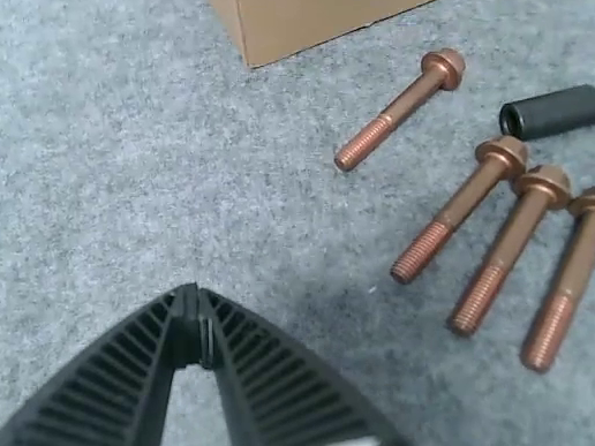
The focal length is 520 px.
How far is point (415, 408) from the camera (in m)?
0.18
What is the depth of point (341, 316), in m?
0.20
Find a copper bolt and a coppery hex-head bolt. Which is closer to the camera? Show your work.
Copper bolt: pixel (502, 156), depth ≈ 20.9 cm
Coppery hex-head bolt: pixel (443, 67), depth ≈ 23.6 cm
Comparison: 20.9 < 23.6
Closer to the camera: copper bolt
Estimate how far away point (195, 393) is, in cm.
19.4
